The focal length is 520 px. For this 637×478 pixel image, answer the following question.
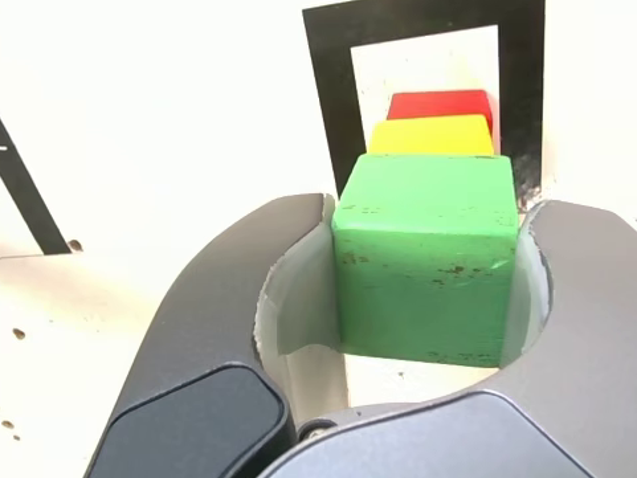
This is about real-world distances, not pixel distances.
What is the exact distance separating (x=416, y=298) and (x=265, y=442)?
0.171ft

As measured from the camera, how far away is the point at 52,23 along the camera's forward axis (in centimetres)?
24.3

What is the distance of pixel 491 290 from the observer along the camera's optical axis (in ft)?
0.33

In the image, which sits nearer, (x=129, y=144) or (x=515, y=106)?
(x=515, y=106)

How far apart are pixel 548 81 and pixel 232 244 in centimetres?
17.7

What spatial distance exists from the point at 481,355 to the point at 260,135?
17.3 cm

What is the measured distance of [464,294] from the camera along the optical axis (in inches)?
4.05

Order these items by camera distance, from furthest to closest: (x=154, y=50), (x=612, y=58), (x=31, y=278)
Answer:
(x=31, y=278)
(x=154, y=50)
(x=612, y=58)

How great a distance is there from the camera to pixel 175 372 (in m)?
0.07

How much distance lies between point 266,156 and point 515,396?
8.38 inches

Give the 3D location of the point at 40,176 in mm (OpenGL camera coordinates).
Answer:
(-153, 34, -290)

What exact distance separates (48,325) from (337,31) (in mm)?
275

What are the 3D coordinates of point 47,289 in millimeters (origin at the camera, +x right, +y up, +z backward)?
(-174, -32, -335)

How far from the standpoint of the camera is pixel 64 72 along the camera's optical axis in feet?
0.84

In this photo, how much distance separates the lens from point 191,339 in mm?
78

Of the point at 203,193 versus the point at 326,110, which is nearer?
the point at 326,110

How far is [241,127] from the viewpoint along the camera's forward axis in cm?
25.3

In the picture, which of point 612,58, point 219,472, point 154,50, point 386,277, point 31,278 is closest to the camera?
point 219,472

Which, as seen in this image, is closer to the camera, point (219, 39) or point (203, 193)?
point (219, 39)

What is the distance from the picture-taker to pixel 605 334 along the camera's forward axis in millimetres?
66

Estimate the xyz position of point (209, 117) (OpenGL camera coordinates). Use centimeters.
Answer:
(-5.2, 5.9, -25.3)

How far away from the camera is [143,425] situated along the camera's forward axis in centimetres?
6.7

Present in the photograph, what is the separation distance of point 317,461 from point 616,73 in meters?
0.21
